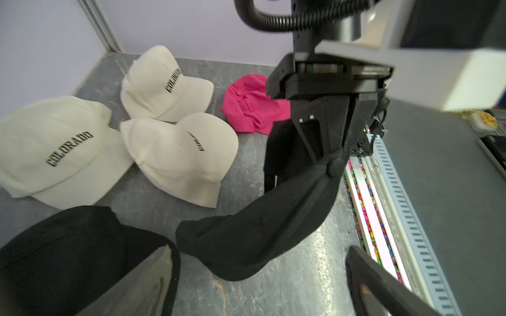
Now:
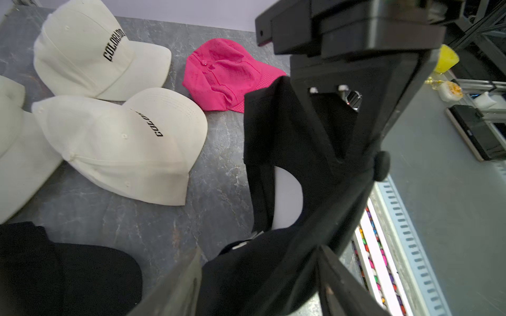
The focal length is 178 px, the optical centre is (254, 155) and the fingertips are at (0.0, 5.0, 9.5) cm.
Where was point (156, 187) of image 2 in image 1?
[196, 190]
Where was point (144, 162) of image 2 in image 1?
[190, 170]
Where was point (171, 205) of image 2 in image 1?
[205, 206]
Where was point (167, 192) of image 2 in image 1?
[203, 196]
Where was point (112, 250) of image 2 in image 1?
[160, 236]
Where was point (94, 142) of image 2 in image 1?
[157, 152]
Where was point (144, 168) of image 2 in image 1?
[189, 174]
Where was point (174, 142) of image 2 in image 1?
[212, 156]
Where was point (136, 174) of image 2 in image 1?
[183, 178]
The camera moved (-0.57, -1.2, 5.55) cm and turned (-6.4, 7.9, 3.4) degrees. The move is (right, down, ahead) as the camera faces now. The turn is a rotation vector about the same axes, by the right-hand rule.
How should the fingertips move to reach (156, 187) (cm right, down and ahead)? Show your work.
Same point in image 1: (196, 190)
Lens distortion: small
With the camera's turn undone = (196, 190) rotated by (6.4, -7.9, -3.4) degrees = (170, 175)
Shift in x = 170 - 156 = 14 px
Pixels from centre = 170 - 254 = -84 px
Depth = (focal length * move right - pixels from centre * move ahead) / shift = (178 * (-0.57) - (-84) * 5.55) / 14 = (-101.46 - (-466.2)) / 14 = 364.74 / 14 = 26.1 cm
Right of the camera: about -14.4 cm
Down from the camera: about 4.3 cm
From the fingertips = (right, down, depth) - fingertips = (-14.4, 4.3, 26.1) - (0.0, 5.0, 9.5) = (-14.4, -0.7, 16.6) cm
Would the fingertips close on that exact spot? no
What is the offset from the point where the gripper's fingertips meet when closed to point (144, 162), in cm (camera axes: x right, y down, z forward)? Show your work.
Same point in image 1: (190, 170)
Lens distortion: small
With the camera's turn undone = (190, 170) rotated by (6.4, -7.9, -3.4) degrees = (161, 155)
Shift in x = 161 - 144 = 17 px
Pixels from centre = 161 - 254 = -93 px
Depth = (focal length * move right - pixels from centre * move ahead) / shift = (178 * (-0.57) - (-93) * 5.55) / 17 = (-101.46 - (-516.15)) / 17 = 414.69 / 17 = 24.4 cm
Right of the camera = (x - centre x) * depth / focal length = (144 - 254) * 24.4 / 178 = -15.1 cm
Down from the camera = (y - centre y) * depth / focal length = (162 - 155) * 24.4 / 178 = 1.0 cm
From the fingertips = (right, down, depth) - fingertips = (-15.1, 1.0, 24.4) - (0.0, 5.0, 9.5) = (-15.1, -4.0, 14.9) cm
Would the fingertips close on that exact spot? no
